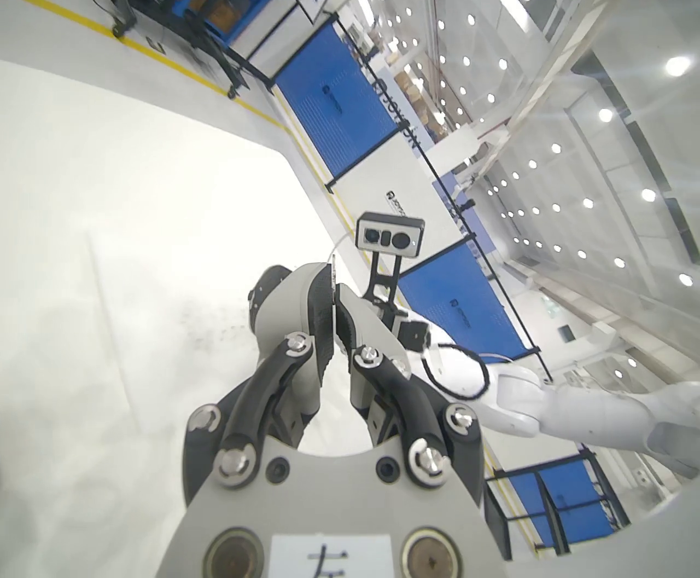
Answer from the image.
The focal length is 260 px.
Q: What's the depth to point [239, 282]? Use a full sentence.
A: In this image, the depth of point [239, 282] is roughly 15 inches.
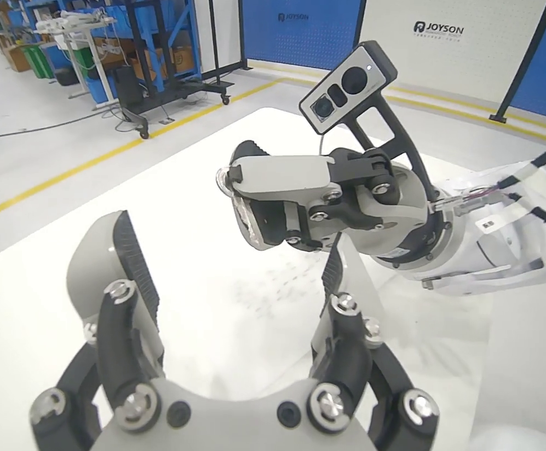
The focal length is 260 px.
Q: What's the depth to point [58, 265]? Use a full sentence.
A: In this image, the depth of point [58, 265] is roughly 13 inches.
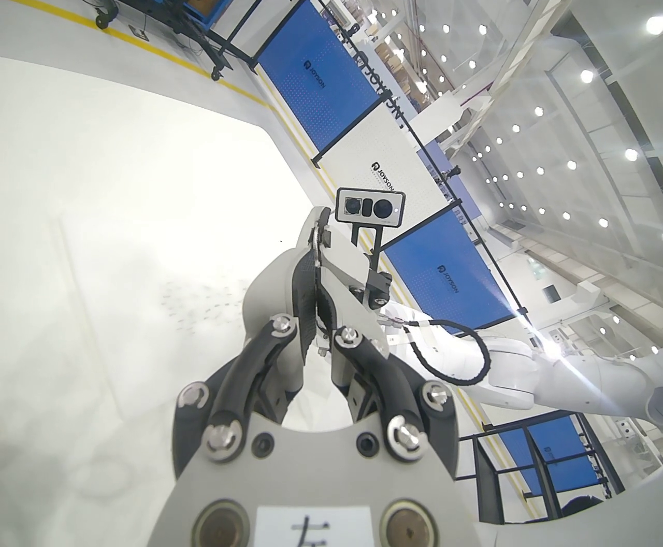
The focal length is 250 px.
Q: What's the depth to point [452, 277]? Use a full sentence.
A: In this image, the depth of point [452, 277] is roughly 121 inches.
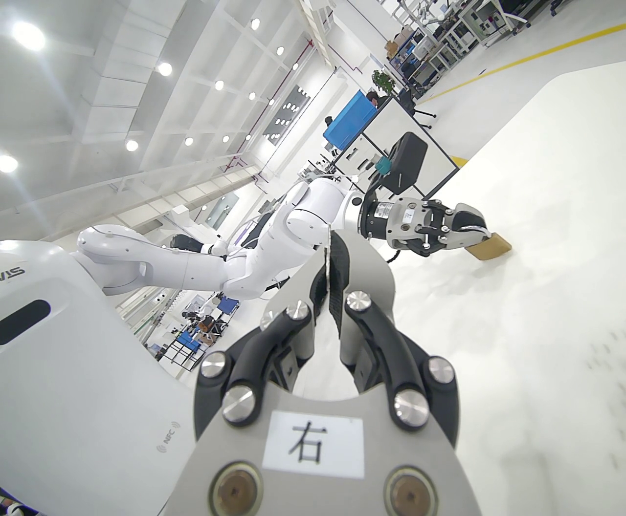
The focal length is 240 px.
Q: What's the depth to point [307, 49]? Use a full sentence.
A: In this image, the depth of point [307, 49] is roughly 224 inches.
